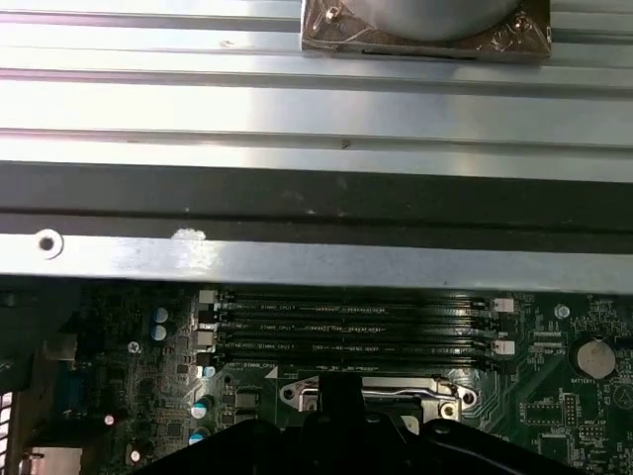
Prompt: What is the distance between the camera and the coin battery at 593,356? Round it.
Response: about 20 cm

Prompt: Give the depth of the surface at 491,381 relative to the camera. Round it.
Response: about 21 cm

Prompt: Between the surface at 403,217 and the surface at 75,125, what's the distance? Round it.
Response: about 25 cm

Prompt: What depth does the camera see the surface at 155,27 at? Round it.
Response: about 25 cm

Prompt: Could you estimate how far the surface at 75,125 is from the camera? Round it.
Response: about 24 cm

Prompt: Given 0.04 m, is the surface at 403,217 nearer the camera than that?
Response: no

